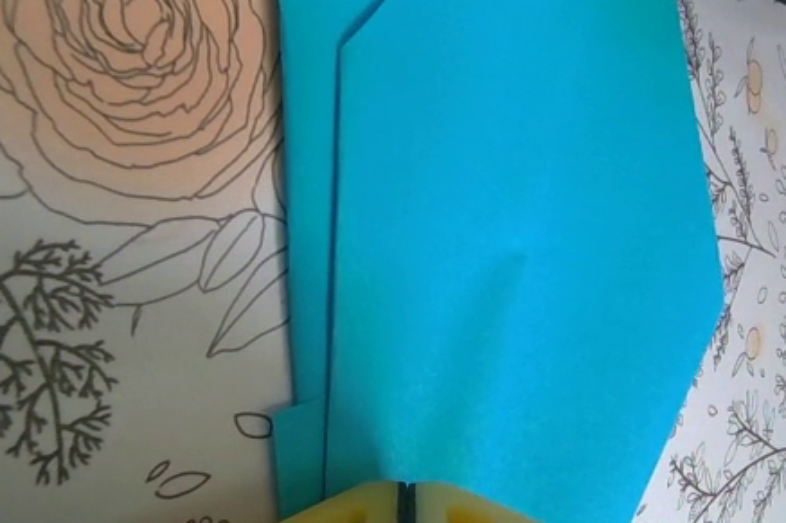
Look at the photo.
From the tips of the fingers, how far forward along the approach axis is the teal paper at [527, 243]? Ignoring sideways offset, the teal paper at [527, 243] is ahead of the fingertips along the gripper's axis by 0.032 m.
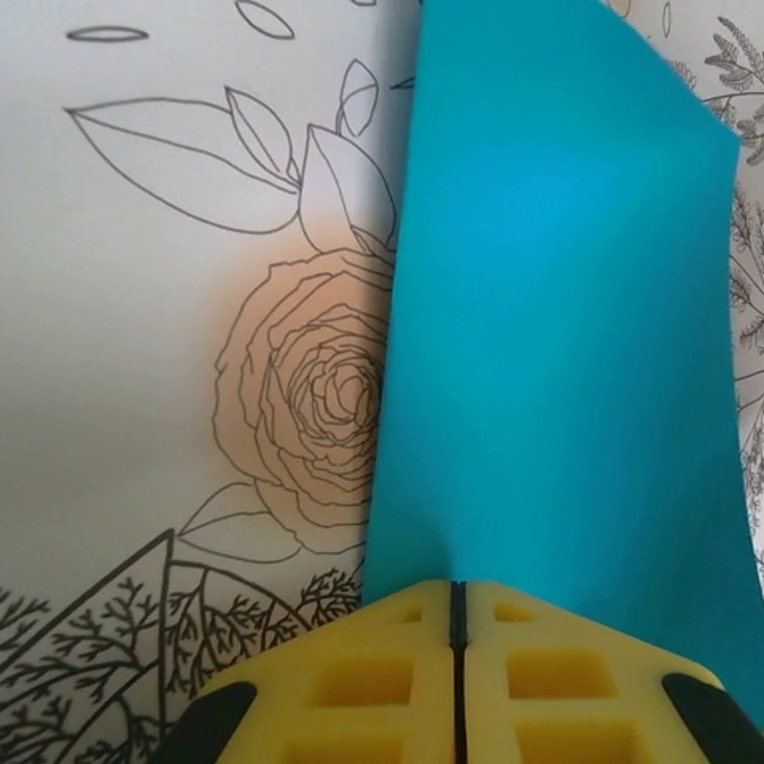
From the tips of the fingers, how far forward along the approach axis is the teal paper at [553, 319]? Ignoring sideways offset, the teal paper at [553, 319] is ahead of the fingertips along the gripper's axis by 0.041 m.
